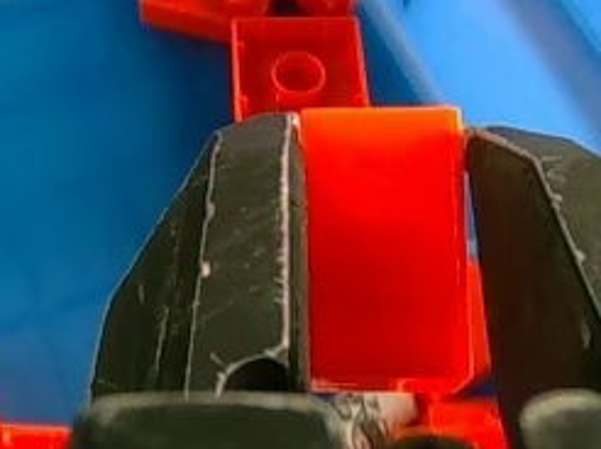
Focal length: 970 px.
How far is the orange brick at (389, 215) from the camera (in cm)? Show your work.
True size: about 3.5 cm
Opposite edges: (383, 109), (399, 386)
Size in pixels = sqrt((399 - 383)^2 + (386 - 109)^2) = 277 px
Depth = focal length * true size / size in pixels = 970 * 3.5 / 277 = 12.3 cm
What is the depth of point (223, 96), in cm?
23.2
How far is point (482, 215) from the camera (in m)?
0.11
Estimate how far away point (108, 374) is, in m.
0.07
